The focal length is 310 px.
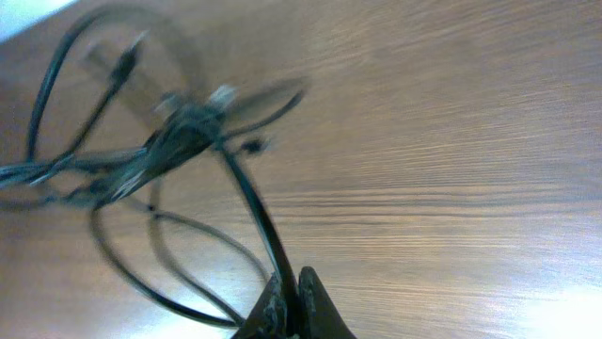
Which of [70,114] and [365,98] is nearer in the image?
[365,98]

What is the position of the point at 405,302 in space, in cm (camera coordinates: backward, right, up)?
(-30.3, 10.7, -13.4)

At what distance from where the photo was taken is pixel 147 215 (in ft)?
1.506

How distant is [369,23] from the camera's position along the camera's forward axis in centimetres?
32.7

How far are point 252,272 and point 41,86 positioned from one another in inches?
22.72

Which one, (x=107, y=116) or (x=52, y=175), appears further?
(x=52, y=175)

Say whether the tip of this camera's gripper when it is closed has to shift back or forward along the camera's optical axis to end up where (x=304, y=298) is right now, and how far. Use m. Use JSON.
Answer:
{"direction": "back", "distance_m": 0.024}

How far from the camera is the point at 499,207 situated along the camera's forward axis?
27.2 cm

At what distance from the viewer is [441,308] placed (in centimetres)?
28.9

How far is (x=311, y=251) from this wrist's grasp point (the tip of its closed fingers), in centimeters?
25.9

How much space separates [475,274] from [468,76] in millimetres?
184

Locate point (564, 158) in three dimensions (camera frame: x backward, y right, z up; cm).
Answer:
(-25.4, 22.4, 0.8)

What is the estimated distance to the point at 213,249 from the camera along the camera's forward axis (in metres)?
0.405

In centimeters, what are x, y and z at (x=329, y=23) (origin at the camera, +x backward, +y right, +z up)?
(-34.6, 3.6, 16.6)

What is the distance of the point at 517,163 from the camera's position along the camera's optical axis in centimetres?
26.8

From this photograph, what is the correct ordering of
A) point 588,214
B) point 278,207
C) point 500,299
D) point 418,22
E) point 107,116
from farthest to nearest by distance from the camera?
point 107,116, point 278,207, point 418,22, point 500,299, point 588,214

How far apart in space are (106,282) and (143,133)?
0.253 m

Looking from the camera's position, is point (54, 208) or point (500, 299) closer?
point (500, 299)

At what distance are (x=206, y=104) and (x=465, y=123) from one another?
316mm

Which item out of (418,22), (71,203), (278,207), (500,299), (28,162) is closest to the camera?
(500,299)

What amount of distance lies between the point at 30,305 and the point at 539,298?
2.650ft

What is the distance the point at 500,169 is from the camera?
0.894ft

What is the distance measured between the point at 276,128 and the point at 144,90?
0.245 metres

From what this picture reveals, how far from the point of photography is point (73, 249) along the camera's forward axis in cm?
53.4

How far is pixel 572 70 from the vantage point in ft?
0.832

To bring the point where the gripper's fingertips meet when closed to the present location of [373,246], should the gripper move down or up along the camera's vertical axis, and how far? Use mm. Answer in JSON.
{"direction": "down", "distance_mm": 46}

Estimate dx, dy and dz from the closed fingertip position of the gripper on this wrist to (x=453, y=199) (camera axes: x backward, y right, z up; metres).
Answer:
(-0.193, 0.147, 0.006)
